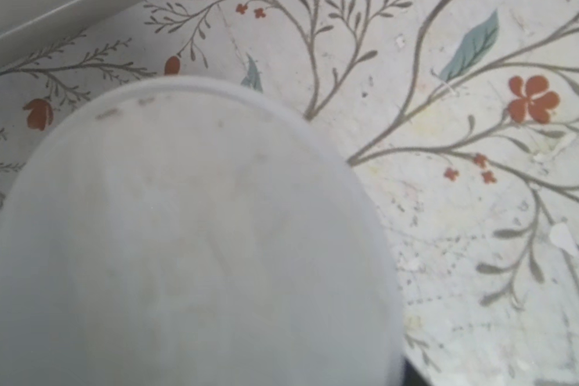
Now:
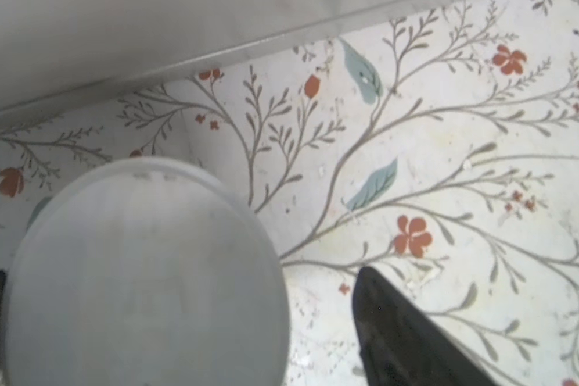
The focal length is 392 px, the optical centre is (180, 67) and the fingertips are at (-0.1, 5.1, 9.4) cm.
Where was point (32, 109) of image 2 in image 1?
[45, 31]
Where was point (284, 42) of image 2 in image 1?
out of view
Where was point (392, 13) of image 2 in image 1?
out of view
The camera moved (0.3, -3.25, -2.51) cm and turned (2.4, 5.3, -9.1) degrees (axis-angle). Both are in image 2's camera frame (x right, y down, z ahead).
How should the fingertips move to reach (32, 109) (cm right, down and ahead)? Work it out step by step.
Match in image 1: (45, 31)
Lens distortion: small
Without the rotation = (45, 31) rotated by (-2.4, -5.3, 9.1) degrees = (10, 22)
Shift in y = 22 − 109 = -87 px
Pixels from centre = 22 − 67 = -45 px
Depth = (focal length × move down − pixels from centre × move ahead) ÷ shift = (392 × (-3.25) − (-45) × (-2.51)) ÷ (-87) = (-1274 − 112.95) ÷ (-87) = -1386.95 ÷ (-87) = 15.9 cm
Right of the camera = (x − centre x) × depth ÷ focal length = (32 − 180) × 15.9 ÷ 392 = -6.0 cm
Down from the camera = (y − centre y) × depth ÷ focal length = (109 − 67) × 15.9 ÷ 392 = 1.7 cm
From the fingertips = (right, down, depth) − fingertips = (-6.0, 1.7, 15.9) − (-0.1, 5.1, 9.4) = (-5.9, -3.4, 6.5) cm
Between the fingers? no
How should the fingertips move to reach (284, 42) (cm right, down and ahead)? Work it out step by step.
Match in image 1: out of view, so can't triangulate
Depth by eye ≈ 17.2 cm
Right of the camera = (x − centre x) × depth ÷ focal length = (284 − 180) × 17.2 ÷ 392 = 4.6 cm
Down from the camera = (y − centre y) × depth ÷ focal length = (42 − 67) × 17.2 ÷ 392 = -1.1 cm
From the fingertips = (right, down, depth) − fingertips = (4.6, -1.1, 17.2) − (-0.1, 5.1, 9.4) = (4.7, -6.2, 7.8) cm
Between the fingers? no
